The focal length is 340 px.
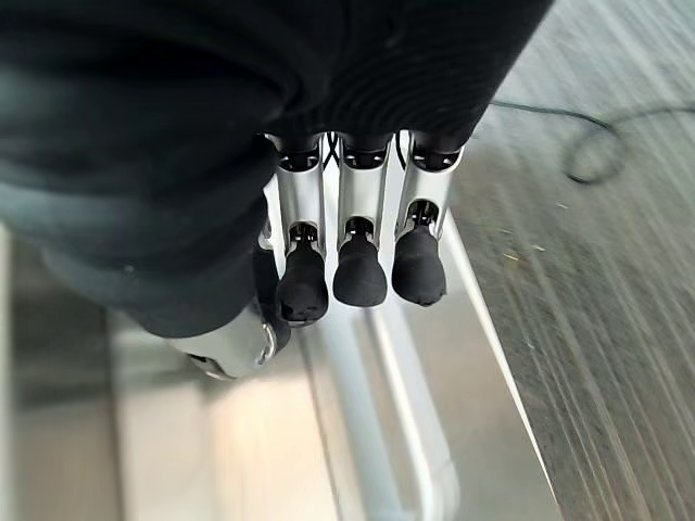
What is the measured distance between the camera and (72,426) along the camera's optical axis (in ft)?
0.53

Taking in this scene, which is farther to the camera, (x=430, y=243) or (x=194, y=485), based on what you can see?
(x=194, y=485)

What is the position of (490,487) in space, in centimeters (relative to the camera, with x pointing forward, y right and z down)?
(18.2, 8.4, 11.1)

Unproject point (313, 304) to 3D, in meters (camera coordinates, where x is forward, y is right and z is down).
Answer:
(0.114, -0.006, 0.009)

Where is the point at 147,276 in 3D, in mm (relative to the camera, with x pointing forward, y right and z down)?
(62, -33, 0)

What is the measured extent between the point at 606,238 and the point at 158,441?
0.61m

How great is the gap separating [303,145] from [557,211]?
571mm

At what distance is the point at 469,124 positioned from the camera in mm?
81

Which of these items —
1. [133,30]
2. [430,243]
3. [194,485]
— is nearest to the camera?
[133,30]

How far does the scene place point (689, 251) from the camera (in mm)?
447

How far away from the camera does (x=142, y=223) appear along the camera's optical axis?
5.3 cm

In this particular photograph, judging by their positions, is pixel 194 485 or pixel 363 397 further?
pixel 363 397

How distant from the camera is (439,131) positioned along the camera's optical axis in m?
0.08

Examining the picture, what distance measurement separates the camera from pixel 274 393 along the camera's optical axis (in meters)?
0.20

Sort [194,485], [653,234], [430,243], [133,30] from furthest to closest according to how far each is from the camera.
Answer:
[653,234], [194,485], [430,243], [133,30]

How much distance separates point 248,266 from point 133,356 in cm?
14.1

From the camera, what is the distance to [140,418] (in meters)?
0.17

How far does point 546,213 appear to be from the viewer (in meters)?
0.55

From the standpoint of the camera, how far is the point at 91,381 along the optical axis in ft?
0.56

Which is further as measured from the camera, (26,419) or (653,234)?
(653,234)

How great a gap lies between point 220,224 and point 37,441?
0.544ft

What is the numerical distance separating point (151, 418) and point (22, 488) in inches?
2.14

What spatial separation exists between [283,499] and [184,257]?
16.9 cm
